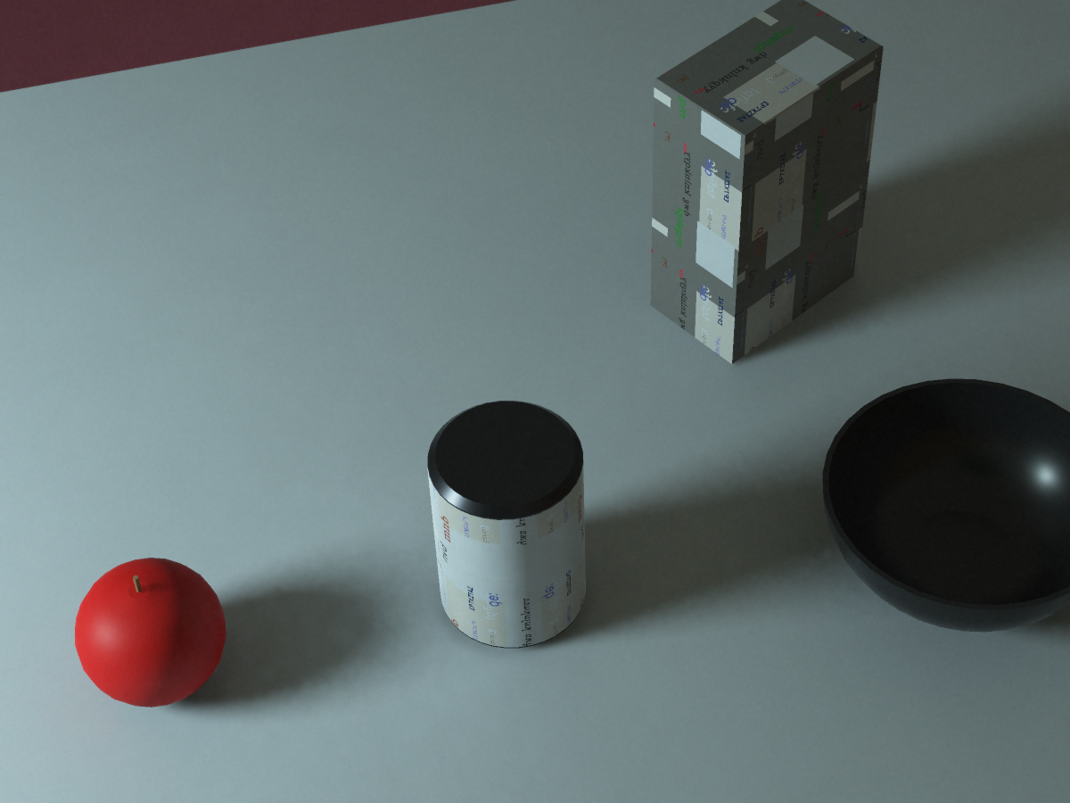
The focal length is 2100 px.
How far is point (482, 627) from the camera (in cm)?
103.5
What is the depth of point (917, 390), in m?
1.083
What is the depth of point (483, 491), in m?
0.974
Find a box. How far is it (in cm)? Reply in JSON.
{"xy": [761, 174], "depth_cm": 108.2}
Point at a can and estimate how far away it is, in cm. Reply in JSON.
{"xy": [508, 522], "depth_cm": 97.0}
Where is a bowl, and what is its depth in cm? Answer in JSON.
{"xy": [956, 502], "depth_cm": 109.7}
